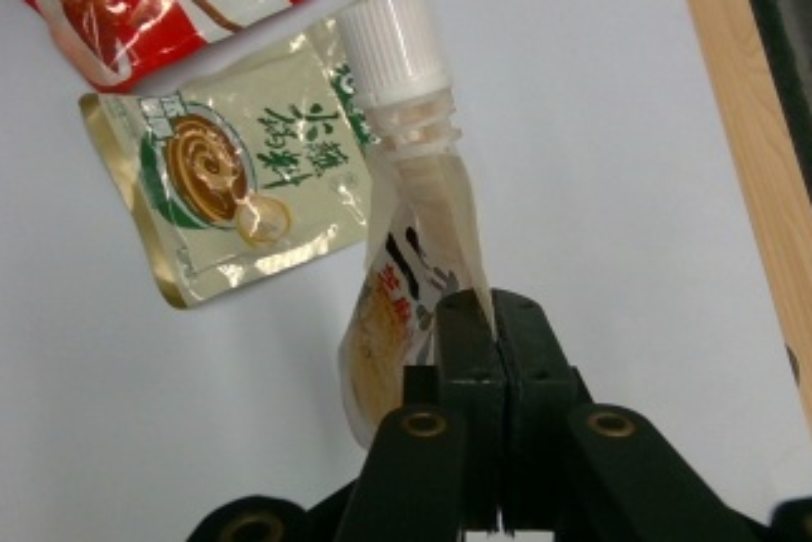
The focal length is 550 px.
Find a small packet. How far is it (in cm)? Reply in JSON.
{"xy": [233, 160], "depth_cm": 29.1}
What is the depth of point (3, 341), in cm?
26.3
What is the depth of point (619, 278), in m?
0.36
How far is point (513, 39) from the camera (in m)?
0.37
